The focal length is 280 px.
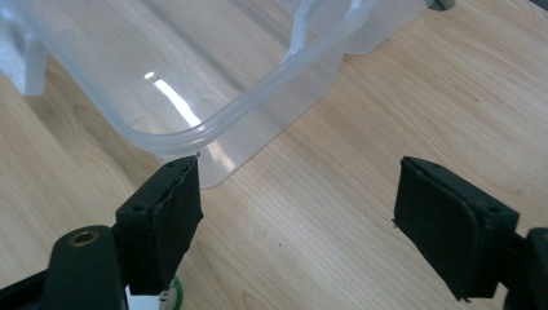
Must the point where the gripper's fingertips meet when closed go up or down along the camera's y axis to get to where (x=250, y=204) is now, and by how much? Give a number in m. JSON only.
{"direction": "down", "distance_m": 0.033}

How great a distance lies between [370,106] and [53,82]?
0.294 metres

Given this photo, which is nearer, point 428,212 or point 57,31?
point 428,212

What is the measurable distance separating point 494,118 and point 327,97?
166 millimetres

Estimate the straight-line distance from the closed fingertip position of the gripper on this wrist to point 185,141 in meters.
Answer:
0.059

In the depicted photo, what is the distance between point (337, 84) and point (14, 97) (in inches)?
11.53

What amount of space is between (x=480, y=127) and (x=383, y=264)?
0.168 m

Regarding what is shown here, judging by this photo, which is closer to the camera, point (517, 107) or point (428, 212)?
point (428, 212)

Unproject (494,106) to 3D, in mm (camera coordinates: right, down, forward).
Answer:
(220, -48, 278)

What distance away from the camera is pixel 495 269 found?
6.6cm

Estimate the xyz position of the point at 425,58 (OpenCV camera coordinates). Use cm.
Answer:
(16.2, -10.2, 29.6)

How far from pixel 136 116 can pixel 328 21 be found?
0.178m

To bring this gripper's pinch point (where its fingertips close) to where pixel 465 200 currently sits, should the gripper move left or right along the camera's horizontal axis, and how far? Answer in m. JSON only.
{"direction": "right", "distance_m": 0.038}

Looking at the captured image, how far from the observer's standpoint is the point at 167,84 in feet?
0.855

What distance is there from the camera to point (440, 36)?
1.017 feet

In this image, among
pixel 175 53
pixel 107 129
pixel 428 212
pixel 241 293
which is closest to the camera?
pixel 428 212

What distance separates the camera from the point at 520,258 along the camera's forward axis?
0.202 ft

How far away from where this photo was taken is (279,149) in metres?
0.243

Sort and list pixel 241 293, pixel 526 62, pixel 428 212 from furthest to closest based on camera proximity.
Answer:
pixel 526 62, pixel 241 293, pixel 428 212

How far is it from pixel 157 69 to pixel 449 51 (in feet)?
1.003

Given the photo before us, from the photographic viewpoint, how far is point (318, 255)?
21.1 centimetres

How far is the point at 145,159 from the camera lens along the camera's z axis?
23.2cm

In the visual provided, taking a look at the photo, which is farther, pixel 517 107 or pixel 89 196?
pixel 517 107

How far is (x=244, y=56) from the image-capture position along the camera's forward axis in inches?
11.03

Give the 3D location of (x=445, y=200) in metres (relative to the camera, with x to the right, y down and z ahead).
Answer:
(0.045, 0.012, 0.074)

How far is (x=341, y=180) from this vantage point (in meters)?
0.236

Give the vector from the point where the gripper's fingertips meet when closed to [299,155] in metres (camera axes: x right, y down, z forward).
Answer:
(0.013, -0.006, 0.130)
